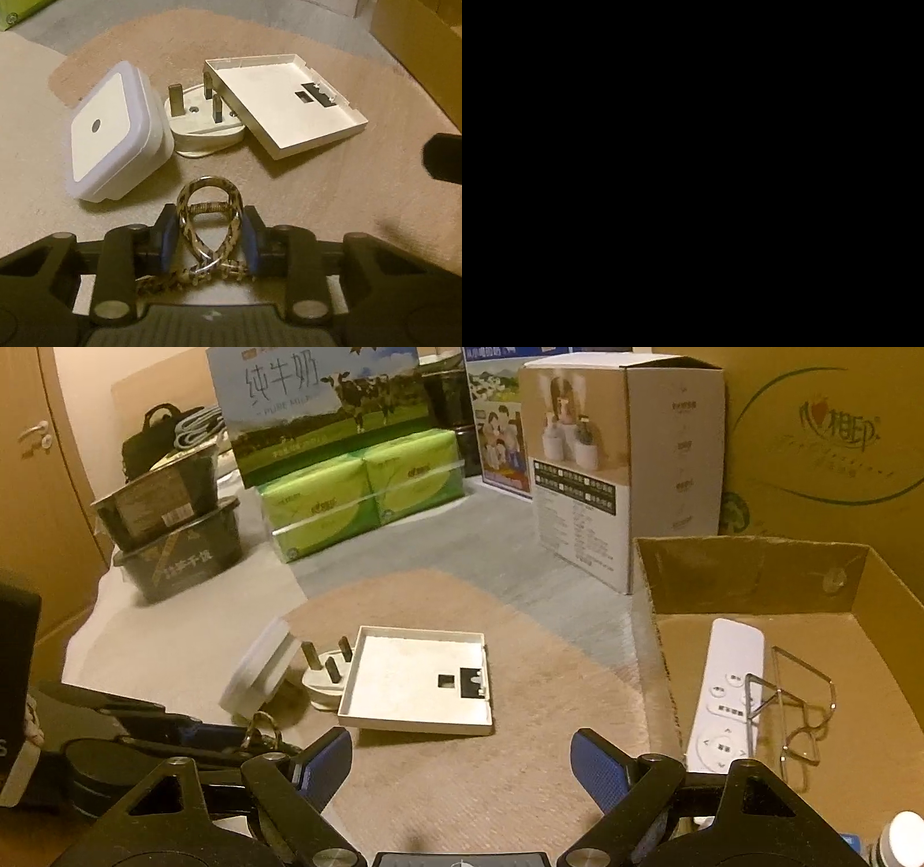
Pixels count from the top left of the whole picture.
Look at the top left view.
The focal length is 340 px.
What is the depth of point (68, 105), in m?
0.237
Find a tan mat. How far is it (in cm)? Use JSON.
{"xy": [312, 197], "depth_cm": 18.8}
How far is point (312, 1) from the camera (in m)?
0.347
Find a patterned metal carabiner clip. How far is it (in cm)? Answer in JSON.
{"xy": [209, 220], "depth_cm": 17.2}
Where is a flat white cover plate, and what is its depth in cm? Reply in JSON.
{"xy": [289, 111], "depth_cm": 21.0}
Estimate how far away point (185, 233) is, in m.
0.152
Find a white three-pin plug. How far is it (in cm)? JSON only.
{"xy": [203, 124], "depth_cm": 19.9}
